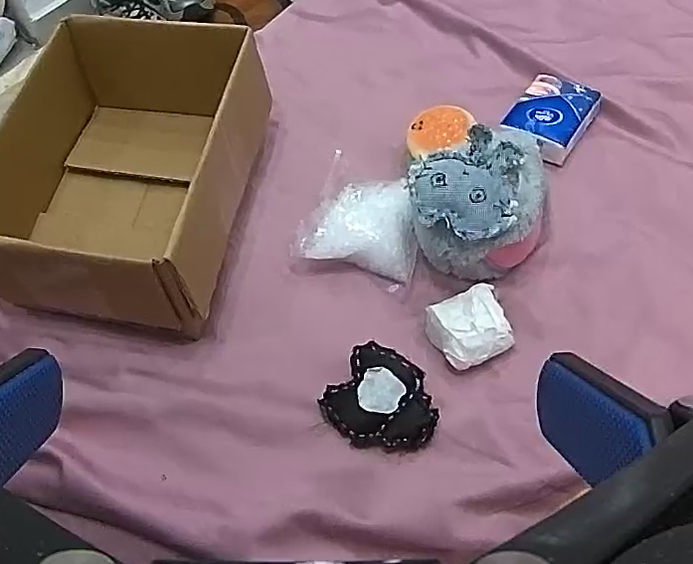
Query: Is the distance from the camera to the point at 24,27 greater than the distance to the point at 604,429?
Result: yes
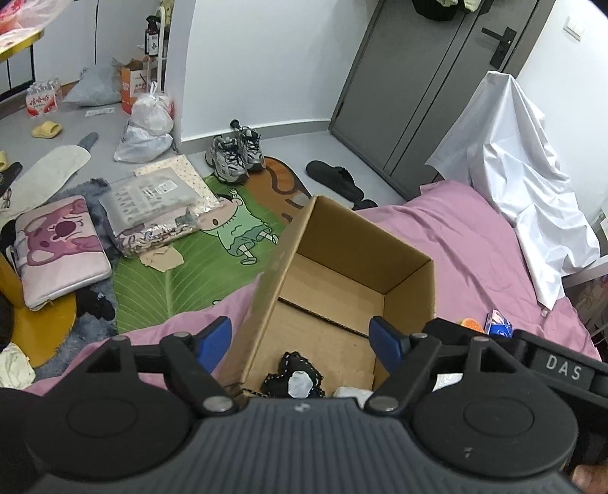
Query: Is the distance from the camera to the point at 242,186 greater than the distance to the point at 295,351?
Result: yes
